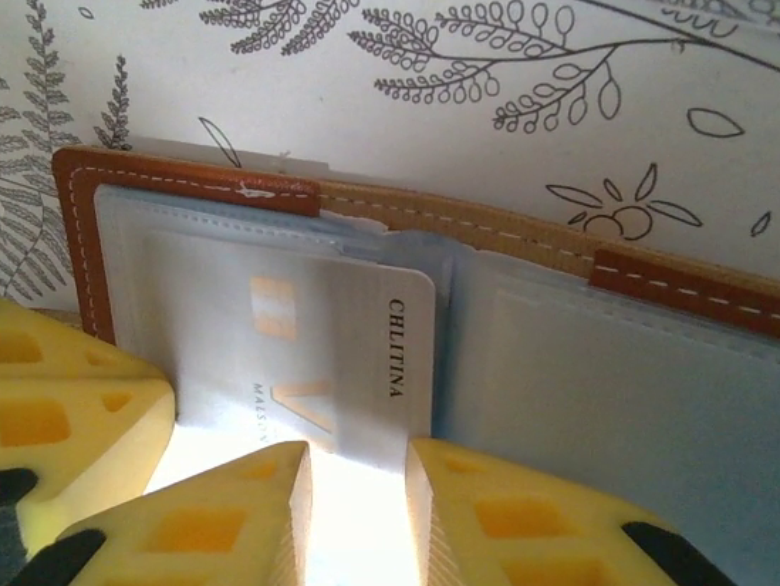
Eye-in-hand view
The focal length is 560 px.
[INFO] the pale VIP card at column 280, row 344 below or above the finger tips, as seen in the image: above
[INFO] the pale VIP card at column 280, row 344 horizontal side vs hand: left
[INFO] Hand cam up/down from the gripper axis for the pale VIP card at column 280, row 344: up
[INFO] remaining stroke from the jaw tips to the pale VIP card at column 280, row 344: 0.4 in
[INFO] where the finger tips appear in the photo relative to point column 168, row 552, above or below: above
